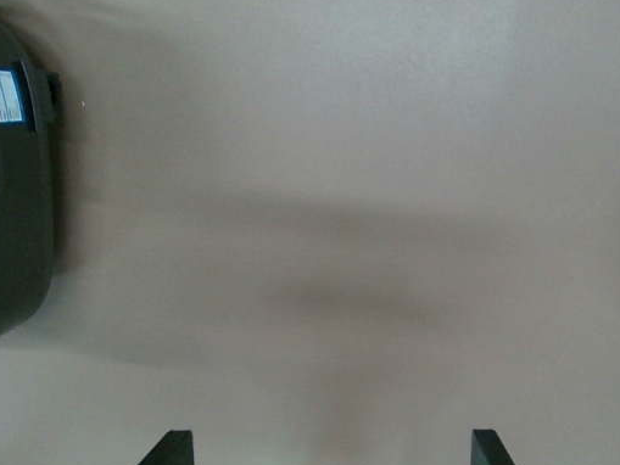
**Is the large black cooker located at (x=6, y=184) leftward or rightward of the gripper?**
left

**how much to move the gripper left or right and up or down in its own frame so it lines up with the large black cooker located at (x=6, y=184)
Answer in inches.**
left: 12.1 in, up: 4.3 in

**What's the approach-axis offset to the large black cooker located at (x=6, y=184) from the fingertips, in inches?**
roughly 10.3 in

